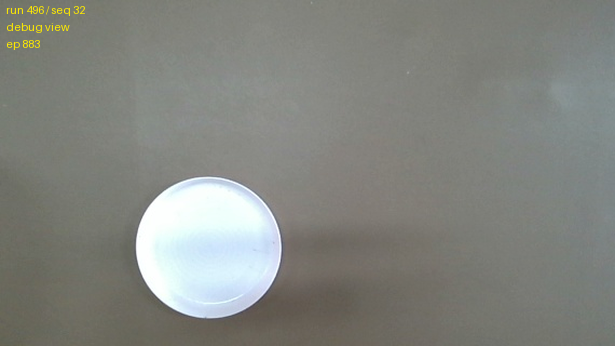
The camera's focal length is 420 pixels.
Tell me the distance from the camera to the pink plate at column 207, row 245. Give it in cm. Looks like 55.4 cm.
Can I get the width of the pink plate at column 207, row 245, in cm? About 18.8 cm.
